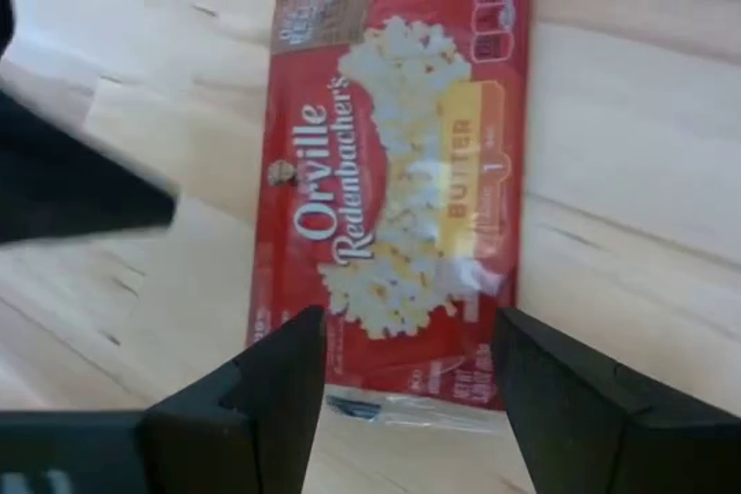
Prompt: Say how the jaws should travel, in their own frame, to arrive at the popcorn bag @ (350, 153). [centimeters]
Response: left 1.6 / up 3.4 / forward 5.4

